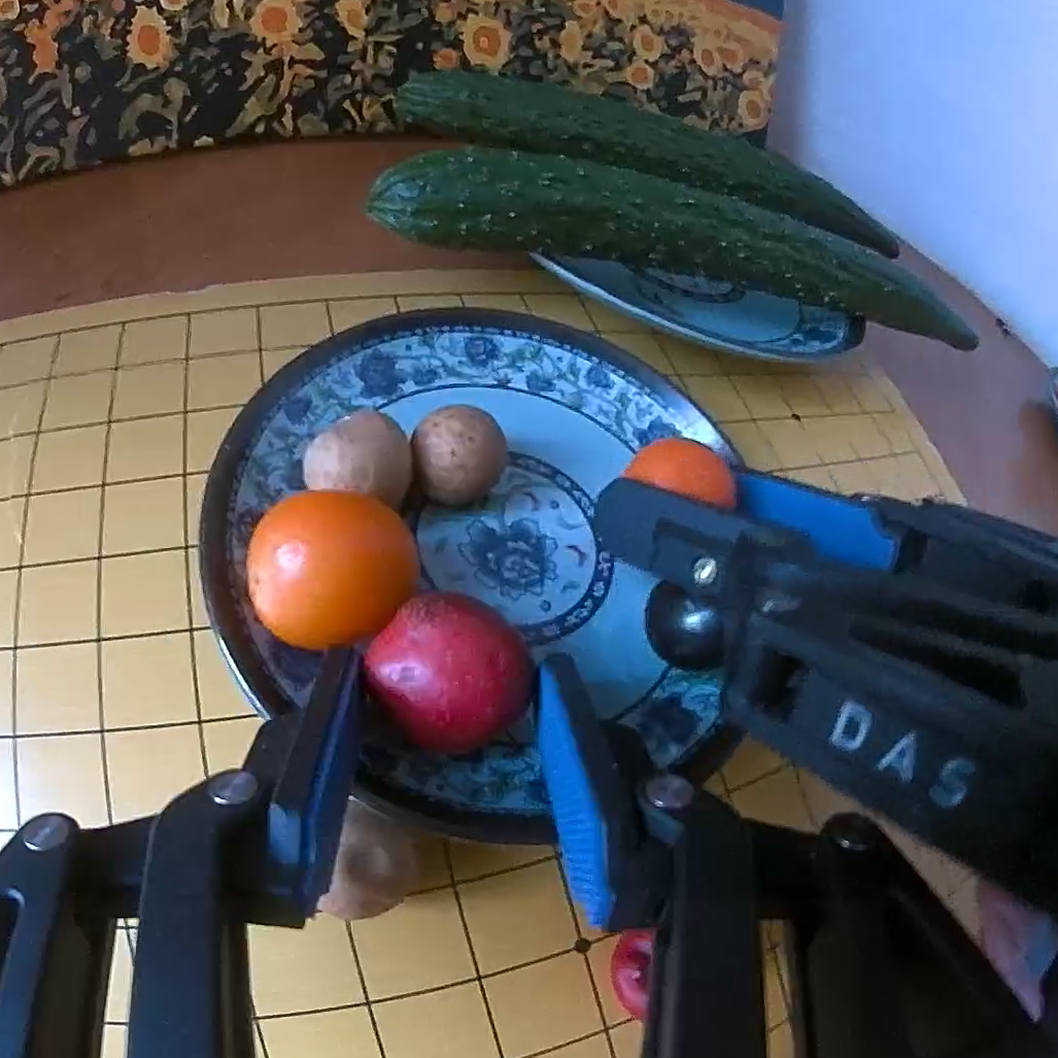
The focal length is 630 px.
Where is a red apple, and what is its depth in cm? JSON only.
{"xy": [446, 670], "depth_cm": 10.9}
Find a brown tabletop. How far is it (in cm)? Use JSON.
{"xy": [162, 228], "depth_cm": 22.7}
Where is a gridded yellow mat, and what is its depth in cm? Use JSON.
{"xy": [38, 466], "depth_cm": 15.5}
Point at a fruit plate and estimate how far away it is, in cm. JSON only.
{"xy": [472, 355], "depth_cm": 19.0}
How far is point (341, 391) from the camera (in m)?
0.17
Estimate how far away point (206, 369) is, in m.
0.18
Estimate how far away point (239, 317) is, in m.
0.20
